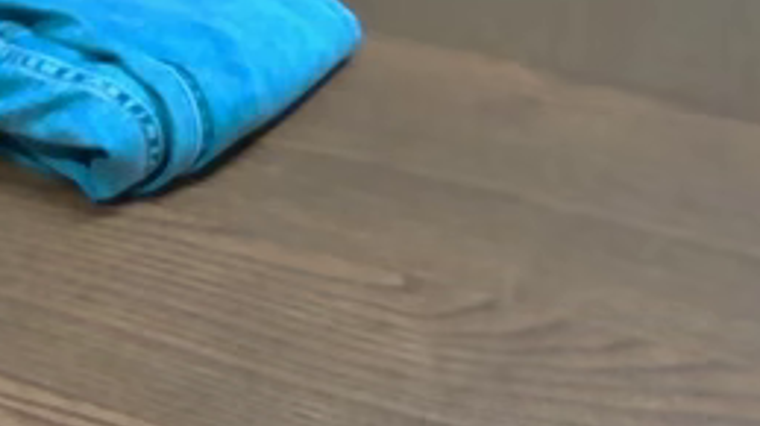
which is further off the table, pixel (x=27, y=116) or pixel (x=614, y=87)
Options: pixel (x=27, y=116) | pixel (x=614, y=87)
pixel (x=27, y=116)
